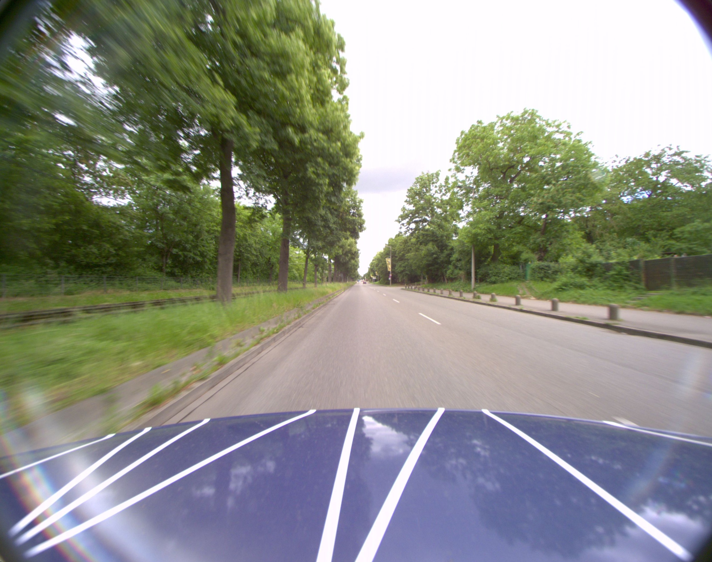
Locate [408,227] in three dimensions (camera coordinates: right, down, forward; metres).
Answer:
(8.77, -9.64, 42.52)

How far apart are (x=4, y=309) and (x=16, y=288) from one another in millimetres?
2830

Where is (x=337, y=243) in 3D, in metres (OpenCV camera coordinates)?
(-1.45, -2.91, 17.96)

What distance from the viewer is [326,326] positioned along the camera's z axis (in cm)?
942

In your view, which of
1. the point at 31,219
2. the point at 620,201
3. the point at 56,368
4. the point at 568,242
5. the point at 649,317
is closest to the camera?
the point at 56,368

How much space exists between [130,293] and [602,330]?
28277 millimetres

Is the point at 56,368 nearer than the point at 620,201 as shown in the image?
Yes

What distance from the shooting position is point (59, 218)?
1580 cm

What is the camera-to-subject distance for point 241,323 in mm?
6378

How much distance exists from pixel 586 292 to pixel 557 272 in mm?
3766

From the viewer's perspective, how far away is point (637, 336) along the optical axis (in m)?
6.94

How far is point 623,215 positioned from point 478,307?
34.0m

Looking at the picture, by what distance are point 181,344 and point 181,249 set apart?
2598 cm

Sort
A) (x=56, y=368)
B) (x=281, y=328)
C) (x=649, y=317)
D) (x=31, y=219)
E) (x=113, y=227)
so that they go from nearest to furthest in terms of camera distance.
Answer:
(x=56, y=368), (x=281, y=328), (x=649, y=317), (x=31, y=219), (x=113, y=227)

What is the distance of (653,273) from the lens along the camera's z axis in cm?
1136

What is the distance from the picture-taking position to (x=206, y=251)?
27223mm

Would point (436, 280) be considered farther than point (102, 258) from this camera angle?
Yes

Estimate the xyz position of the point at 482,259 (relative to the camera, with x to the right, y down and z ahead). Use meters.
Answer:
(14.15, -2.72, 28.23)

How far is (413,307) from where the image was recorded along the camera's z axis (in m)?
14.8

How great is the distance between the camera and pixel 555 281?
17.5 meters

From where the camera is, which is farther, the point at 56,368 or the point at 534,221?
the point at 534,221

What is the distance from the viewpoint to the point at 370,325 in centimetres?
942

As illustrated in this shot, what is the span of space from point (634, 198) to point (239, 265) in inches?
2427
